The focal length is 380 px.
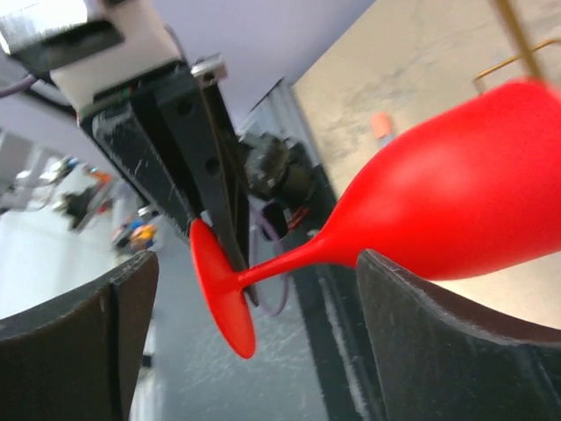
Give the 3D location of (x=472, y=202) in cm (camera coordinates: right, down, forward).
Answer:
(7.6, -0.3, 15.4)

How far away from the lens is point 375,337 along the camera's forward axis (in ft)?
0.424

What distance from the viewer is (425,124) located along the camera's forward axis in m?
0.182

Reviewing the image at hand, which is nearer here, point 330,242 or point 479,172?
point 479,172

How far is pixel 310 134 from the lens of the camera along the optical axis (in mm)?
664

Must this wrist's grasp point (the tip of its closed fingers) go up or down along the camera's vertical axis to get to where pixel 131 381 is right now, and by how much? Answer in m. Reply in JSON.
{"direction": "down", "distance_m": 0.036}

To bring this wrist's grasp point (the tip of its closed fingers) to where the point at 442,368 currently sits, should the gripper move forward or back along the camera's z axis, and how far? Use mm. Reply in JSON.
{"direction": "back", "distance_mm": 67}

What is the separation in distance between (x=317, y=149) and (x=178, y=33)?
0.325m

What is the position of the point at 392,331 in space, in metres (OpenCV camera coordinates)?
(0.033, 0.035, 0.112)

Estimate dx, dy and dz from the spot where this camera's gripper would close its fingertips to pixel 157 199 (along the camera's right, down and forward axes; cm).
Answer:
(-5.5, -2.3, 4.6)

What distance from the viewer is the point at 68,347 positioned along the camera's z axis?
3.04 inches

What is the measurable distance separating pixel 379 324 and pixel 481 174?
75 mm

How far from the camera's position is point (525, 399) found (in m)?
0.060

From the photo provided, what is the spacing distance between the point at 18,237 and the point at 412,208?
287.4cm

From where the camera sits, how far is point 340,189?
57.1 centimetres

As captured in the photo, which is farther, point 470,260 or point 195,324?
point 195,324

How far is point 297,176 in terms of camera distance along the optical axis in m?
0.571

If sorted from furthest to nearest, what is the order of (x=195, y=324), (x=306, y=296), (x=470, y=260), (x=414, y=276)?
(x=195, y=324), (x=306, y=296), (x=470, y=260), (x=414, y=276)

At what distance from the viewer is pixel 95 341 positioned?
91mm

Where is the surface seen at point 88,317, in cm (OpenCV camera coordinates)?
(-4.5, 2.5, 8.7)

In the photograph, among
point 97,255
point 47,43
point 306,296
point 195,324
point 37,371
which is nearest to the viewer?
point 37,371

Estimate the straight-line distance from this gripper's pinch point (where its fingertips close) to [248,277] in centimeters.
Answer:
4.9

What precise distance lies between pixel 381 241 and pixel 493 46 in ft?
1.407

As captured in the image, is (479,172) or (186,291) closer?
(479,172)

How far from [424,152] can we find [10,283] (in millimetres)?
2779

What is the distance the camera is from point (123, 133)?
0.585ft

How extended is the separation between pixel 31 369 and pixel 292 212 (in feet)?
1.780
